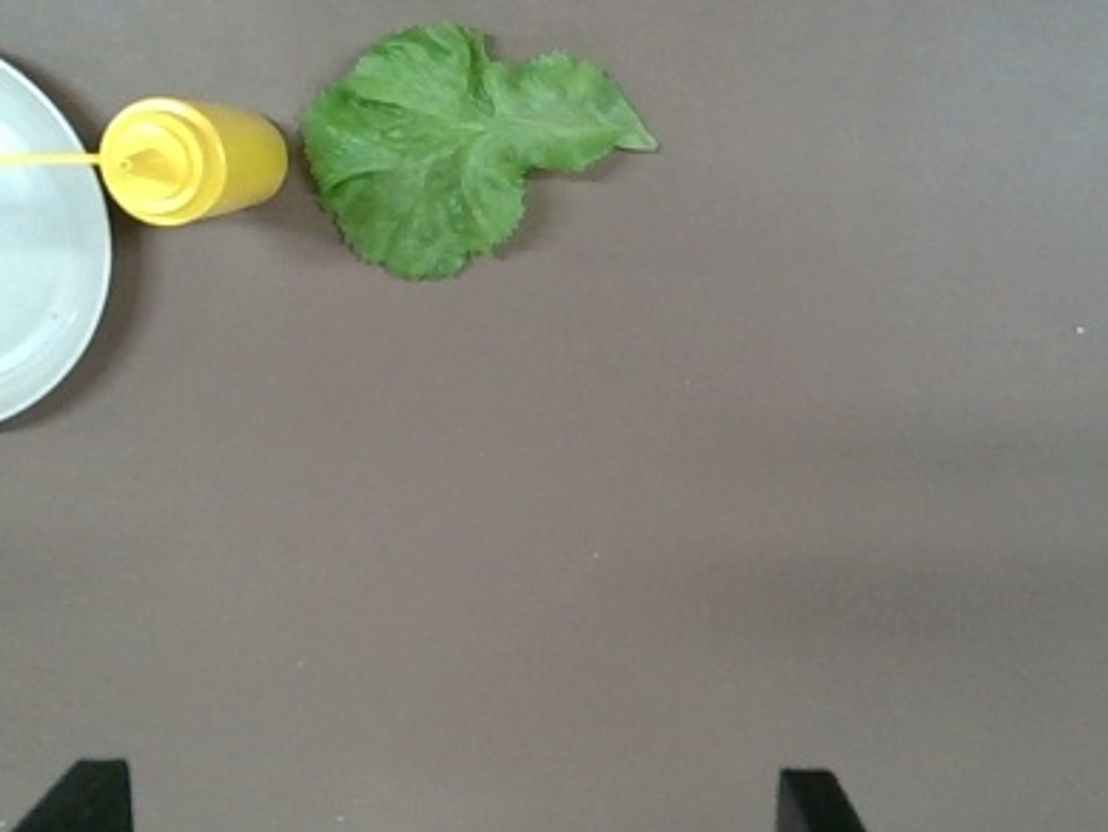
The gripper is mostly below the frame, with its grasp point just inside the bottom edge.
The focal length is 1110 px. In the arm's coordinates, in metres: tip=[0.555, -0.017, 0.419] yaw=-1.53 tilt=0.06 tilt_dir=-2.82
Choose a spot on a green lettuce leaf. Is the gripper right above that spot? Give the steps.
Green lettuce leaf: pixel (448, 146)
Spot straight below the gripper: (494, 369)
Error right in the picture ≈ -0.020 m
Error up in the picture ≈ 0.113 m
Picture right, in the arm's axes = (cos(yaw), sin(yaw)) = (cos(-1.53), sin(-1.53)) = (0.041, -0.999)
Picture up, in the arm's axes = (-sin(yaw), cos(yaw)) = (0.999, 0.041)
Move = error right × picture right + error up × picture up = -0.020 × (0.041, -0.999) + 0.113 × (0.999, 0.041) = (0.112, 0.025) m
Goal = tip + move = (0.555, -0.017) + (0.112, 0.025) = (0.667, 0.008) m
Length of the move = √(0.112² + 0.025²) = 0.115 m
Lined up (within 0.02 m)? 0.115 ≥ 0.02, so no
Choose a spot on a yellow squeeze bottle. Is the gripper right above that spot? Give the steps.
Yellow squeeze bottle: pixel (189, 158)
Spot straight below the gripper: (494, 369)
Error right in the picture ≈ -0.109 m
Error up in the picture ≈ 0.104 m
Picture right, in the arm's axes = (cos(yaw), sin(yaw)) = (cos(-1.53), sin(-1.53)) = (0.041, -0.999)
Picture up, in the arm's axes = (-sin(yaw), cos(yaw)) = (0.999, 0.041)
Move = error right × picture right + error up × picture up = -0.109 × (0.041, -0.999) + 0.104 × (0.999, 0.041) = (0.099, 0.113) m
Goal = tip + move = (0.555, -0.017) + (0.099, 0.113) = (0.654, 0.096) m
Length of the move = √(0.099² + 0.113²) = 0.150 m
Lined up (within 0.02 m)? 0.150 ≥ 0.02, so no
